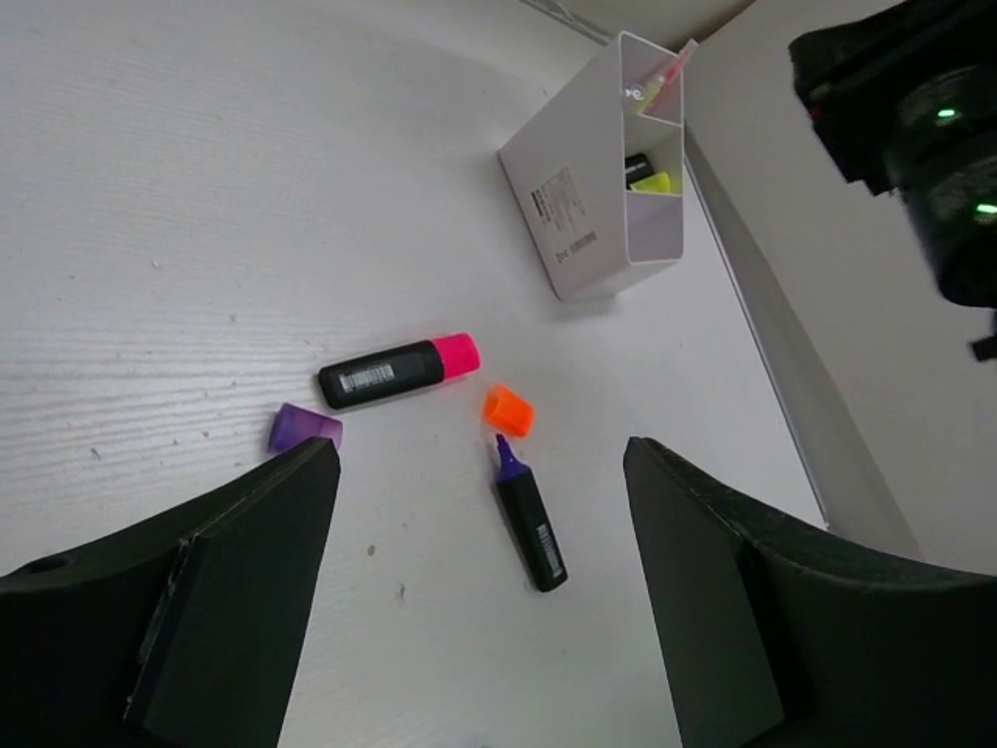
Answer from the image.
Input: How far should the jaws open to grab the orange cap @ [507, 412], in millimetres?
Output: 34 mm
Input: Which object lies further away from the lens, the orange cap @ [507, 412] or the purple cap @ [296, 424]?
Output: the orange cap
